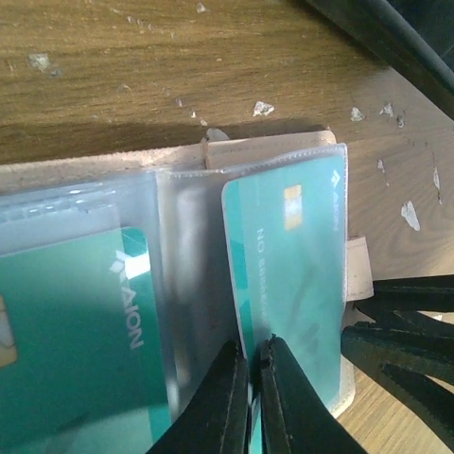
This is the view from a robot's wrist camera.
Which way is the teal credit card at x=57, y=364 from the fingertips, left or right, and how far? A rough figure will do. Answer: 35 mm to the left
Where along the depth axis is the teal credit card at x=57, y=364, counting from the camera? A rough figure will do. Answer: about 65 mm
